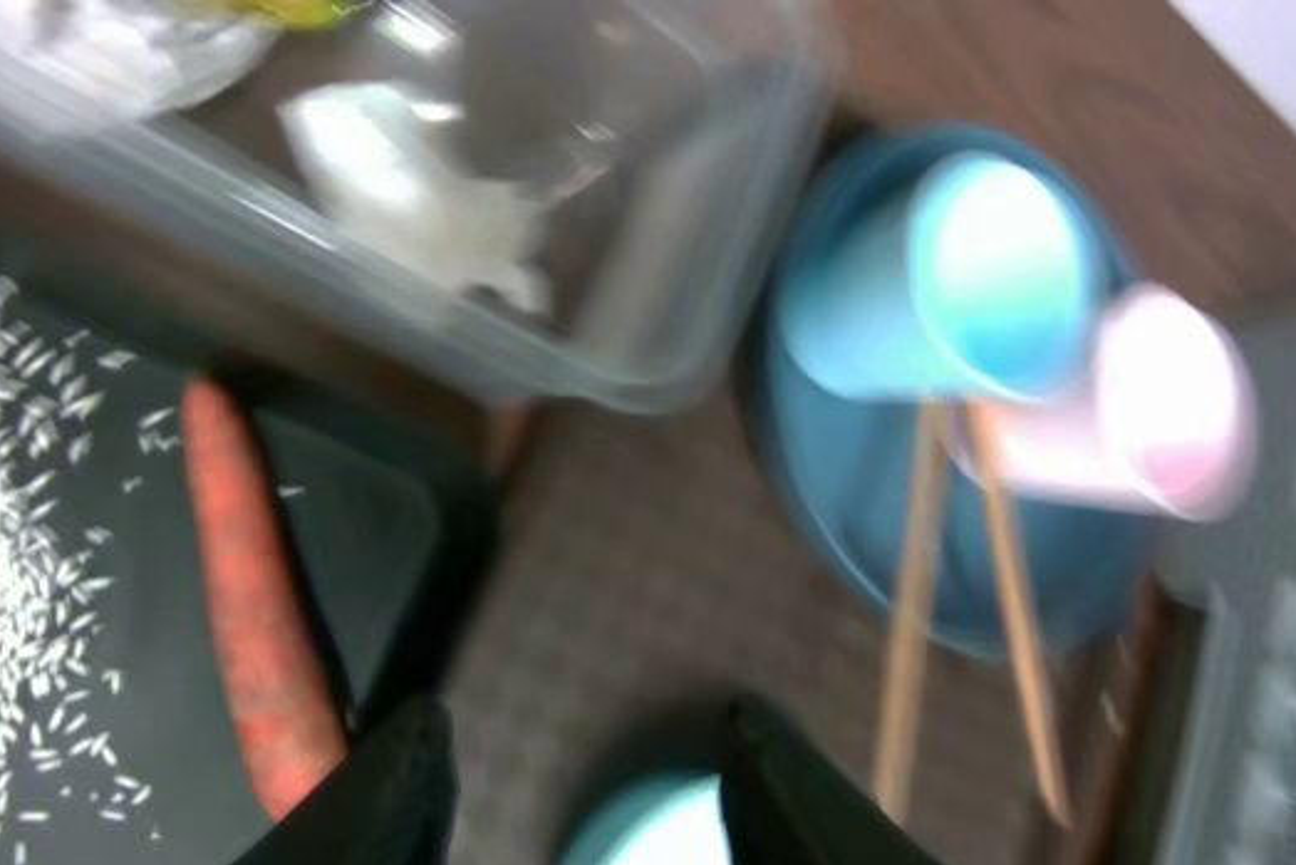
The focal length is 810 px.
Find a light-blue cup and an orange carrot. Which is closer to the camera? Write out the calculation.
Light-blue cup: at (997, 261), depth ≈ 27.8 cm
Orange carrot: at (276, 680), depth ≈ 22.5 cm
Compare the depths: 22.5 < 27.8
Closer to the camera: orange carrot
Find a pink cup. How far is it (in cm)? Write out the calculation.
Location: (1141, 444)
Opposite edges: (1055, 500), (1238, 351)
Apparent size = √((1238 − 1055)² + (500 − 351)²) = 236 px
Actual size ≈ 8.5 cm
Depth = focal length × actual size / apparent size = 810 × 8.5 / 236 = 29.2 cm
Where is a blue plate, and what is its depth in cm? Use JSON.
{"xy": [831, 442], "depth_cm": 33.0}
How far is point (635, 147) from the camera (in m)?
0.30
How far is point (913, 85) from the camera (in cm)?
37.2
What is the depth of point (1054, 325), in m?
0.27
